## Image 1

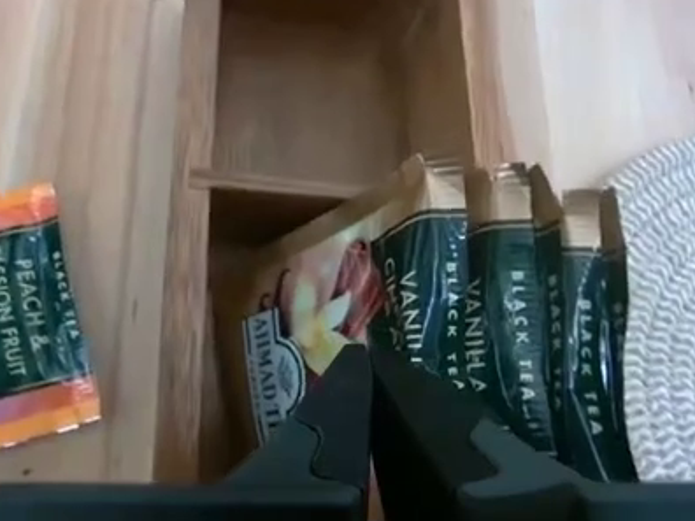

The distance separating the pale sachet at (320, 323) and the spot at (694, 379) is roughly 5.5 in.
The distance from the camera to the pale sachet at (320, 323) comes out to 4.7 in.
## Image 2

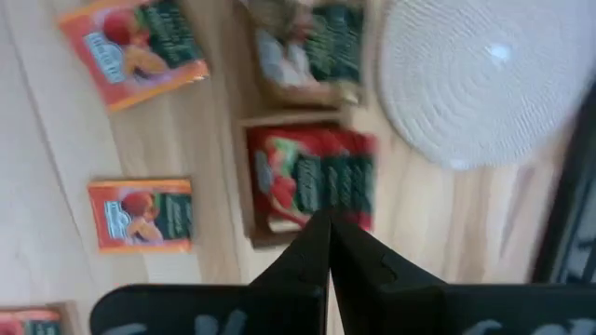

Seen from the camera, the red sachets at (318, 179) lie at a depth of 7.3 in.
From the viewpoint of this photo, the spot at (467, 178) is 11.1 in away.
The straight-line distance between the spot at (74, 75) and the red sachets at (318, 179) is 7.1 in.
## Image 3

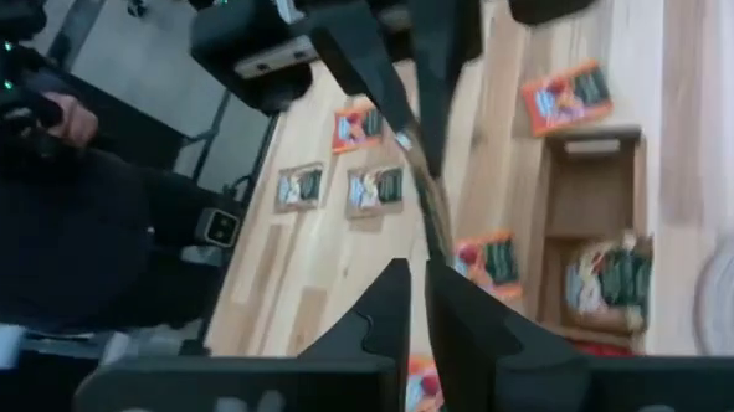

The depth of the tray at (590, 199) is 14.0 in.
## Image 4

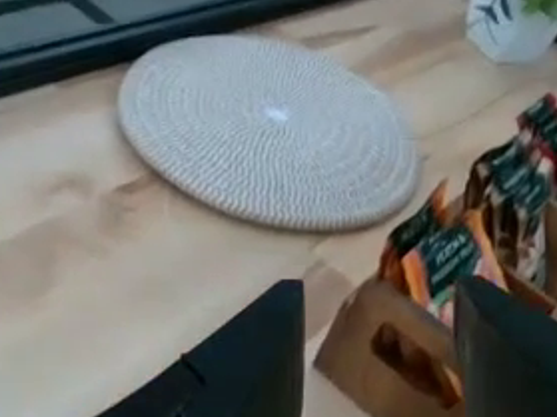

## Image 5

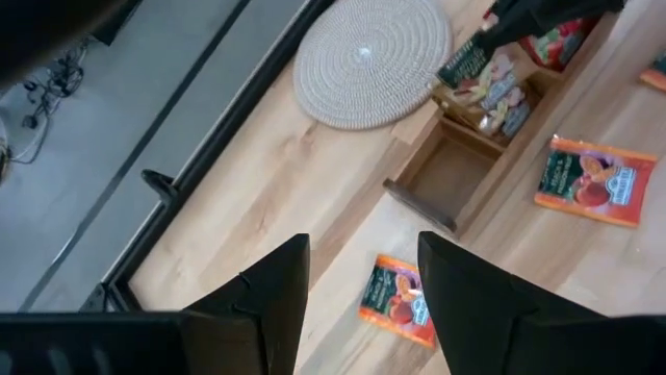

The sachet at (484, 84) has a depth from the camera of 11.1 in.
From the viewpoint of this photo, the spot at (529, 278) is 11.4 in away.
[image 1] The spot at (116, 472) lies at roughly 5.5 in from the camera.
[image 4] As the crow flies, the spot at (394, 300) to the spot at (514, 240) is 3.6 in.
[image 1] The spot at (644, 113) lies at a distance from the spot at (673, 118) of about 0.5 in.
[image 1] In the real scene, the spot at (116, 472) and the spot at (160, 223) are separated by 2.7 in, point to point.
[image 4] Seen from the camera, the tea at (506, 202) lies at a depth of 12.2 in.
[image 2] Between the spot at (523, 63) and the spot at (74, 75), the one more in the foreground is the spot at (74, 75).
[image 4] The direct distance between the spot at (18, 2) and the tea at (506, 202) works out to 72.9 in.
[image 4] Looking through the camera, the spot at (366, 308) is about 10.5 in away.
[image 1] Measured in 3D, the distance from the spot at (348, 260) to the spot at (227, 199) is 1.2 in.
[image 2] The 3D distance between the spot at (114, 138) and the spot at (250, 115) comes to 4.0 in.
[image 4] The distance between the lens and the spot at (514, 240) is 12.3 in.
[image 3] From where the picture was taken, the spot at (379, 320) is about 2.8 in away.
